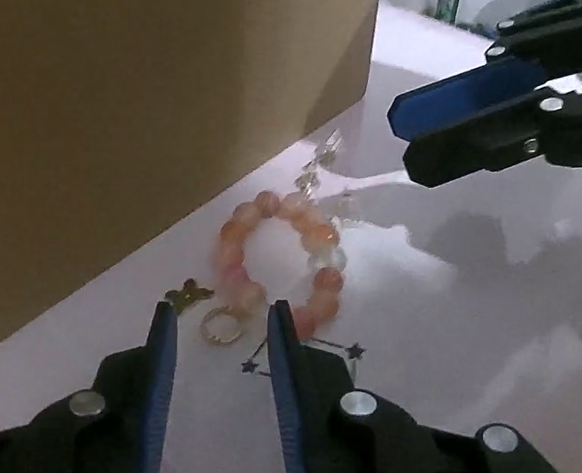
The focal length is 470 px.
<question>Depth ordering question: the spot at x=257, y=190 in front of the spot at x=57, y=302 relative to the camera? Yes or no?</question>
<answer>No</answer>
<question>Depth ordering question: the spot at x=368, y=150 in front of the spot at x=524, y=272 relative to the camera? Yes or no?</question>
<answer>No</answer>
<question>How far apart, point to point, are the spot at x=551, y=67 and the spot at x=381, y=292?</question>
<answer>4.1 inches</answer>
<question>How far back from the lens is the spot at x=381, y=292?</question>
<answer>6.0 inches</answer>
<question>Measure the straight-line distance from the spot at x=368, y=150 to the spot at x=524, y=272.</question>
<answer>3.4 inches</answer>
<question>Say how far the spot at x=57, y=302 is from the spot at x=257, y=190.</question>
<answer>3.4 inches</answer>
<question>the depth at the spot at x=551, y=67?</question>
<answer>5.7 inches</answer>
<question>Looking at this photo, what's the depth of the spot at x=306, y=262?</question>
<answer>6.2 inches</answer>
